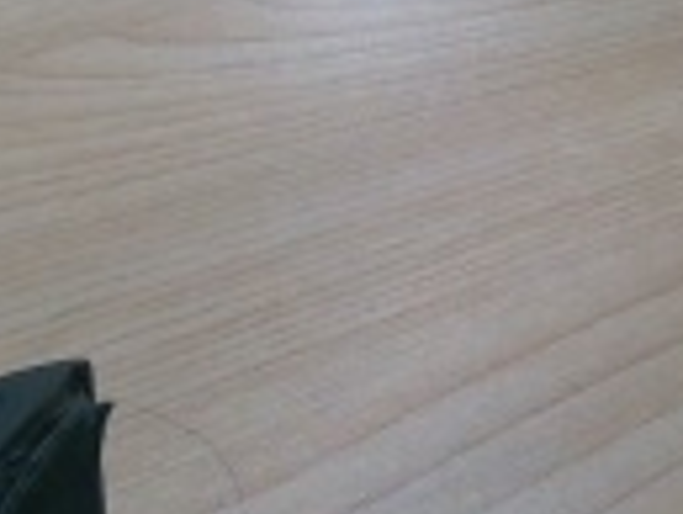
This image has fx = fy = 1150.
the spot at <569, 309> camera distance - 20.3 centimetres
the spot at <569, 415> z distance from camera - 19.0 centimetres
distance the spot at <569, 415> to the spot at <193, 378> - 6.3 centimetres
